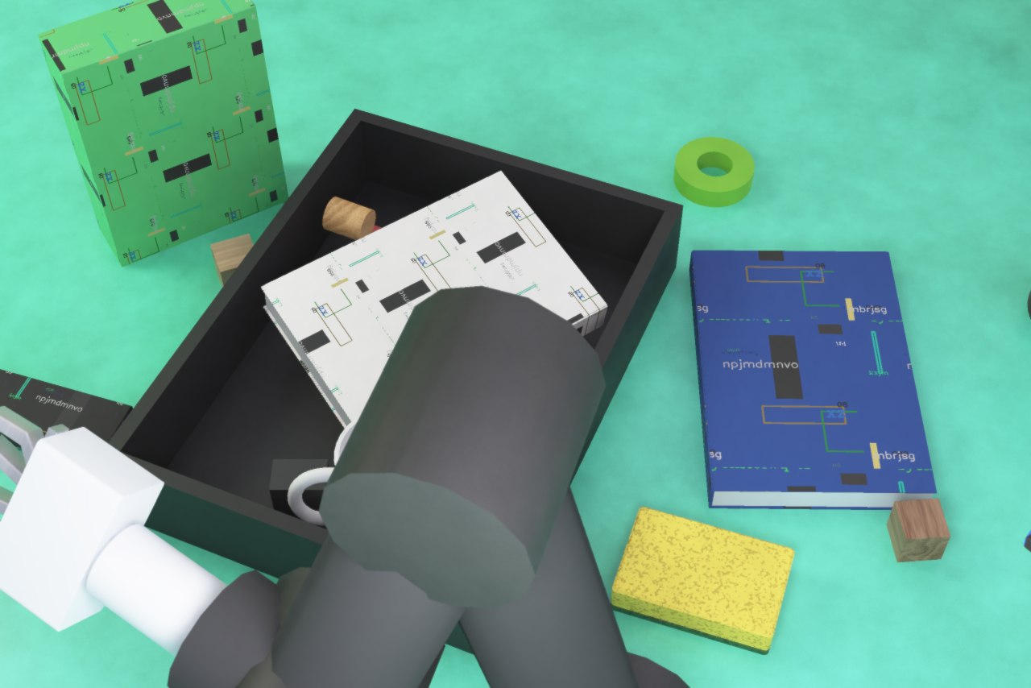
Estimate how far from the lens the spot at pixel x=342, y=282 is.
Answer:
Around 1.143 meters
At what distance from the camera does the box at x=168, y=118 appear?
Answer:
Around 1.174 meters
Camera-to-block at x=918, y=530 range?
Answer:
Around 1.051 meters
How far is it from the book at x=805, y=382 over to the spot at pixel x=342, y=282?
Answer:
Around 0.369 meters
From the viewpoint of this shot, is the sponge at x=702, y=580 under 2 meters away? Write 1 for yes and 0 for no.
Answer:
1
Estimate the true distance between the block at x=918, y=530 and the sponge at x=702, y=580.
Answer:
Around 0.161 meters
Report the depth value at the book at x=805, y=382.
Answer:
Around 1.147 meters
